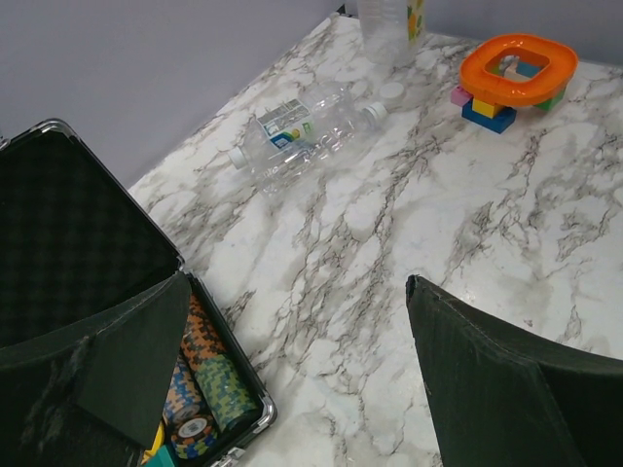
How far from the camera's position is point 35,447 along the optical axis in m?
0.069

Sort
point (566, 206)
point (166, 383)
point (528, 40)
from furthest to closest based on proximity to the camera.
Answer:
1. point (528, 40)
2. point (566, 206)
3. point (166, 383)

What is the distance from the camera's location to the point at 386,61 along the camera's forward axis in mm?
625

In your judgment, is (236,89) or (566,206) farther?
(236,89)

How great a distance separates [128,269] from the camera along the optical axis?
44.8 cm

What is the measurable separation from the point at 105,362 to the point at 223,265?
41.9 cm

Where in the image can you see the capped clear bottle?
(303, 136)

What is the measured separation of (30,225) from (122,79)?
0.959 feet

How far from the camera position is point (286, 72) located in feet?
2.359

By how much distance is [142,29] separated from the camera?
0.551m

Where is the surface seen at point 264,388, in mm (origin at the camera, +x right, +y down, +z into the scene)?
(-49, 147, 372)

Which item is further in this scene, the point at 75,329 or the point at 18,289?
the point at 18,289

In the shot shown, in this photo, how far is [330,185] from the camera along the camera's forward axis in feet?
1.759

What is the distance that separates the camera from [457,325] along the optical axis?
0.098 metres

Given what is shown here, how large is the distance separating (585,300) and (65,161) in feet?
1.713

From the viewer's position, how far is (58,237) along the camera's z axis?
39.1 centimetres

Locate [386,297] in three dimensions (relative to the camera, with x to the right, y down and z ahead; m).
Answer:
(0.081, 0.066, 0.425)

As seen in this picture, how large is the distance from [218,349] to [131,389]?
1.005 ft
